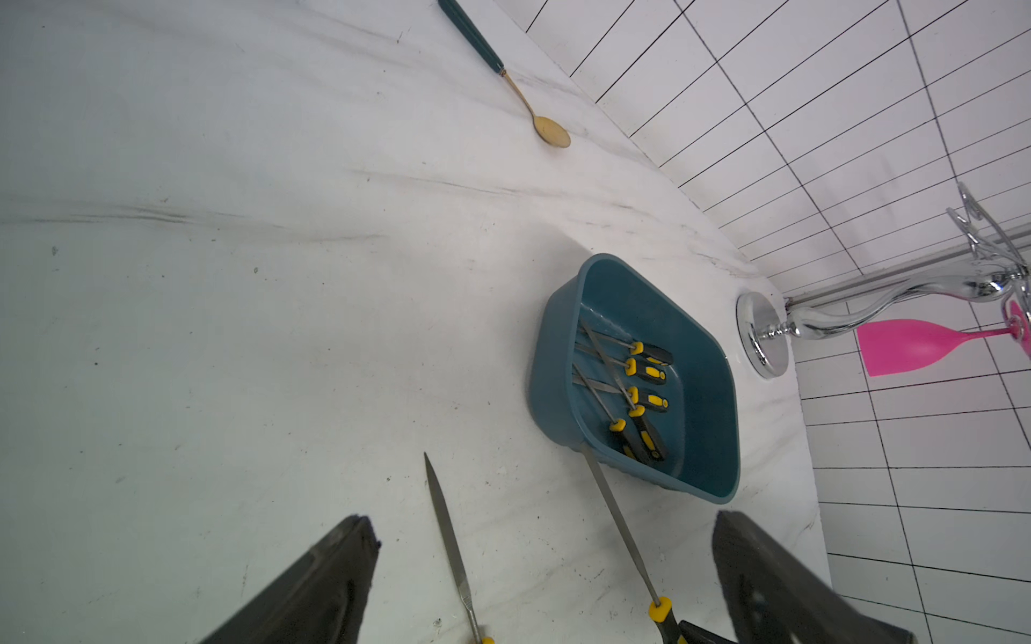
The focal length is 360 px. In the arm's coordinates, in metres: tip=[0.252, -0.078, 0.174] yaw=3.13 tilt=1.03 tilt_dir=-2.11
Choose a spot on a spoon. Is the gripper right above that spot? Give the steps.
Spoon: pixel (506, 76)
Spot straight below the gripper: (355, 496)
Gap right in the image: about 0.090 m
Gap up in the image: about 0.390 m
Image right, in the arm's axes = (cos(yaw), sin(yaw)) = (cos(3.13), sin(3.13)) = (-1.000, 0.012)
Image up, in the arm's axes = (-sin(yaw), cos(yaw)) = (-0.012, -1.000)
Move = gap right * image right + gap up * image up = 0.090 * (-1.000, 0.012) + 0.390 * (-0.012, -1.000) = (-0.095, -0.389) m
New position = tip + move = (0.252, -0.078) + (-0.095, -0.389) = (0.157, -0.467) m
Distance to move = sqrt((-0.095)^2 + (-0.389)^2) = 0.400 m
Lined up (within 0.02 m)? 0.400 >= 0.02, so no
